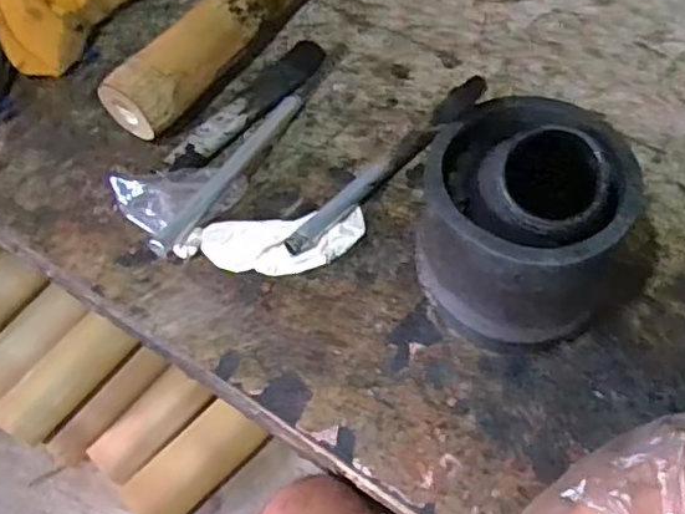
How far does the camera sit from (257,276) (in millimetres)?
452

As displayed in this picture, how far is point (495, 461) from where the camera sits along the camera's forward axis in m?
0.39

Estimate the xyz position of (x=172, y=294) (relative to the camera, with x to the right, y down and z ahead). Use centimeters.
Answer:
(-10.6, 2.3, 45.2)

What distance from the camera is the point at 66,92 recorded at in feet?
1.79

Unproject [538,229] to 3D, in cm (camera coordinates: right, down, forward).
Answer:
(9.3, -1.3, 33.6)

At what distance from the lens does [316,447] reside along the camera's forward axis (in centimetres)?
39.6

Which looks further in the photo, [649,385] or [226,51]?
[226,51]

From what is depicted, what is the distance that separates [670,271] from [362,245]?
0.19 meters

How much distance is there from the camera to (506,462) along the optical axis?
0.39 metres

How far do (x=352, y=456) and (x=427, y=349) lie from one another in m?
0.08

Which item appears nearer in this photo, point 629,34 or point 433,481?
point 433,481

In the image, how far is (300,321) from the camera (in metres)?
0.43

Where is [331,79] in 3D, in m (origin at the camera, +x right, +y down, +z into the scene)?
(-0.008, -0.131, 0.530)

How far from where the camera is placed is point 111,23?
572 mm

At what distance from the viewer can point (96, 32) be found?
56.5 centimetres

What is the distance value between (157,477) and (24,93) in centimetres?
53.9

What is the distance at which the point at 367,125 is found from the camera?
0.52m

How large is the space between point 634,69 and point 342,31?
8.66 inches

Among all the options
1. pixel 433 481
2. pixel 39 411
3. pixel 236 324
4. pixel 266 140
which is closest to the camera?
pixel 433 481

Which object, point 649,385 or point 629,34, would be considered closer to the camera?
point 649,385

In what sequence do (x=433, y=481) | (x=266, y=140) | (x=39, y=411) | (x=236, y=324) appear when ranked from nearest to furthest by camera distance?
(x=433, y=481) → (x=236, y=324) → (x=266, y=140) → (x=39, y=411)

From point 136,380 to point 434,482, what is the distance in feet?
2.10

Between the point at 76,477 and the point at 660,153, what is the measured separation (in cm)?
80.8
